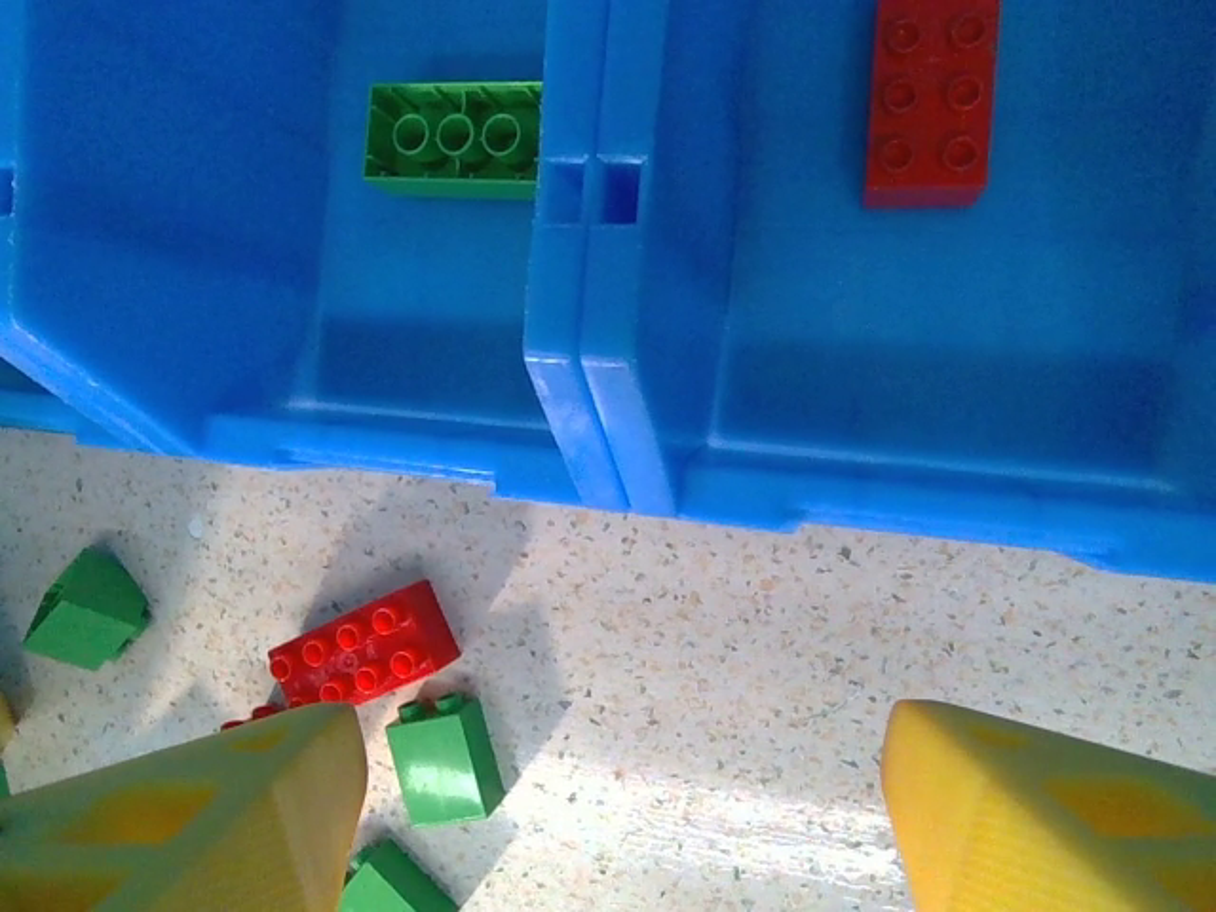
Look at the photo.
Prompt: Identify the one closer to the camera: the red lego at (935, 46) or the long green lego at (462, 141).
1) the red lego
2) the long green lego
Response: 1) the red lego

Prompt: In the real world, how wide is the green brick at (441, 745)?
1) 3.5cm
2) 1.7cm
3) 5.1cm
4) 2.4cm
Response: 1) 3.5cm

Prompt: What is the distance between the camera and the green cube at (90, 616)?
1) 129.0cm
2) 29.0cm
3) 78.5cm
4) 47.7cm
Response: 2) 29.0cm

Prompt: I'd like the distance from the camera to the green brick at (441, 745).
1) 50.3cm
2) 26.0cm
Response: 2) 26.0cm

